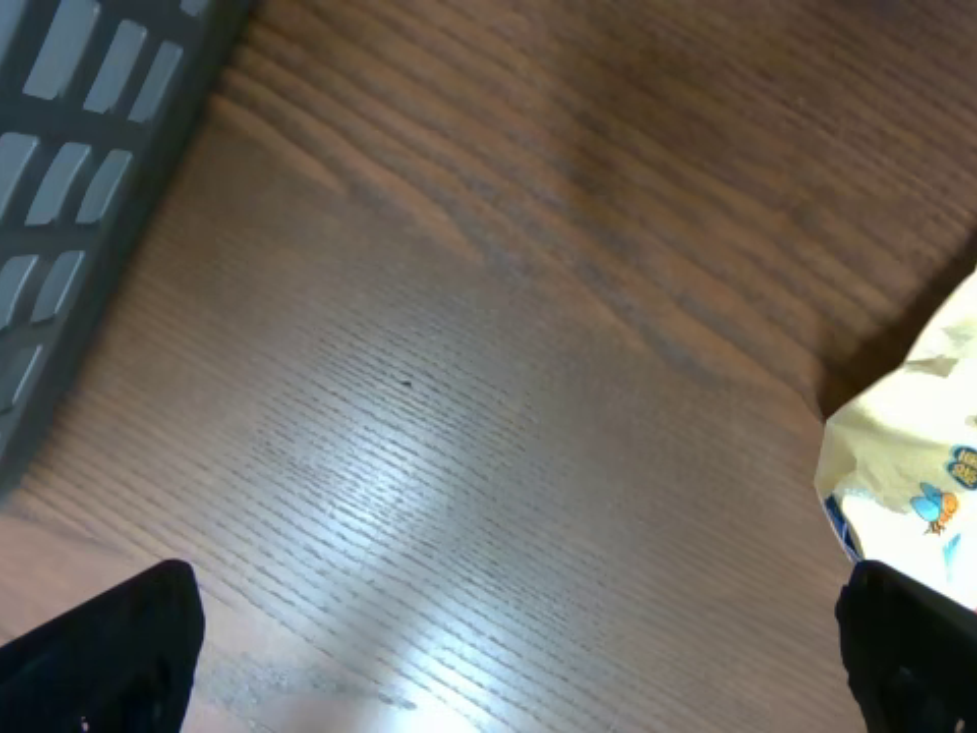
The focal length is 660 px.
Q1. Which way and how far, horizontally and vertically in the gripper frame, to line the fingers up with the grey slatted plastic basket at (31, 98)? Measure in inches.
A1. left 4.4 in, then up 2.4 in

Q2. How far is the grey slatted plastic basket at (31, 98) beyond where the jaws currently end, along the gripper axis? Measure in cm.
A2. 9.4 cm

